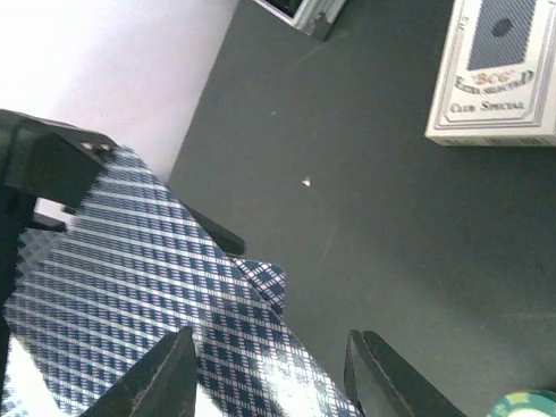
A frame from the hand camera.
Seen from the camera, pixel column 496, row 97 lies at a depth of 21.8 centimeters.
Checking pixel column 157, row 122 against pixel column 448, row 192, the one with less depth is pixel column 448, row 192.
Given pixel column 114, row 48 and pixel column 208, row 273, the farther one from the lens is pixel column 114, row 48.
